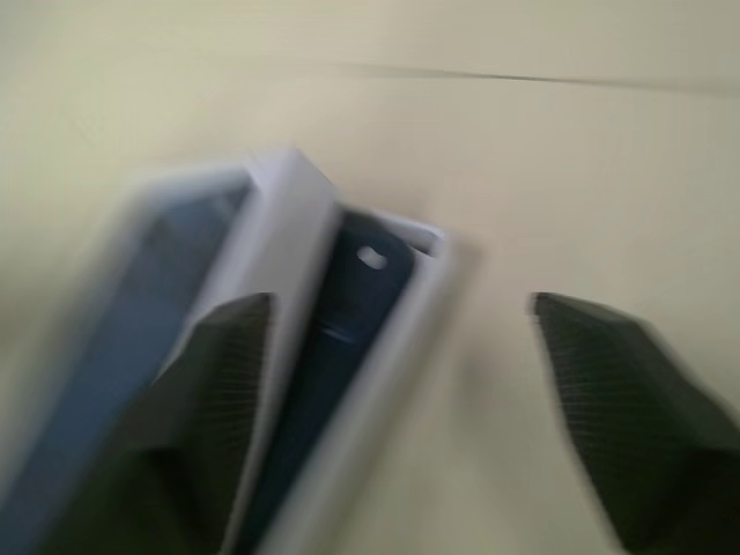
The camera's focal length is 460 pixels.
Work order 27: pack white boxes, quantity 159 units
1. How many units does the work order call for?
The work order calls for 159 units.
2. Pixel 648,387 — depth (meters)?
Pixel 648,387 has a depth from the camera of 0.065 m.
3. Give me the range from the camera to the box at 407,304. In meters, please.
Relative to the camera, the box at 407,304 sits at a depth of 0.139 m.
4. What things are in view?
Two dark gripper fingers, white box-like parts with dark blue insides, a dark object with a rounded end, and a pale surface with a thin line across it.
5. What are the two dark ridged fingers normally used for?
Gripping and holding objects
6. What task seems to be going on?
A gripper with open jaws seems to be approaching or moving near an open box on a pale surface.
